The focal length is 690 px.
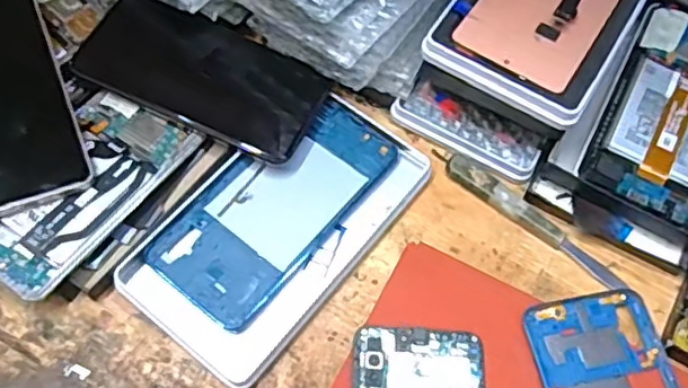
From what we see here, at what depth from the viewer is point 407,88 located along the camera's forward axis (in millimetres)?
447

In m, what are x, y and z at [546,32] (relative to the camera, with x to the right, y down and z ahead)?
(0.120, -0.096, 0.411)

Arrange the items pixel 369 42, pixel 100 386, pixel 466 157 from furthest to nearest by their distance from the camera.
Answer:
pixel 466 157 → pixel 369 42 → pixel 100 386

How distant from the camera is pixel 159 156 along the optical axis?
0.419 m

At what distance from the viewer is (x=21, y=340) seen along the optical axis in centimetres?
37.7

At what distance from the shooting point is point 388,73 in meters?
0.439

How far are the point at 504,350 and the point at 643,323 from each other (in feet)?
0.277

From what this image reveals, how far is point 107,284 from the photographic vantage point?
39.1 centimetres

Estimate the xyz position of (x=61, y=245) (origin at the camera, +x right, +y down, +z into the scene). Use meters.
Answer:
(-0.156, 0.028, 0.382)

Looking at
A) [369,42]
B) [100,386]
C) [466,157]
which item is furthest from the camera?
[466,157]

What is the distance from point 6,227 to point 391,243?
0.222 m

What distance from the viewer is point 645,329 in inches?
15.59

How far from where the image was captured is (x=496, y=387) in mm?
376

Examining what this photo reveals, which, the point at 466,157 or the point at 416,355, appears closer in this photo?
the point at 416,355

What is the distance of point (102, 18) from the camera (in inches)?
18.05

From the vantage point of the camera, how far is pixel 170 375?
0.375 metres

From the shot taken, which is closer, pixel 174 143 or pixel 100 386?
pixel 100 386

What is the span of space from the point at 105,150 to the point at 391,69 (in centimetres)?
18.3

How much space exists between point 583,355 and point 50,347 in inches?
11.63

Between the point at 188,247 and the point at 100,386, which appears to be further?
the point at 188,247

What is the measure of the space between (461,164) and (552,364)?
0.133m

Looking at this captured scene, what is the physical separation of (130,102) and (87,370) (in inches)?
6.54

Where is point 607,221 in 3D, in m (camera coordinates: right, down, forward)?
(0.161, 0.017, 0.421)
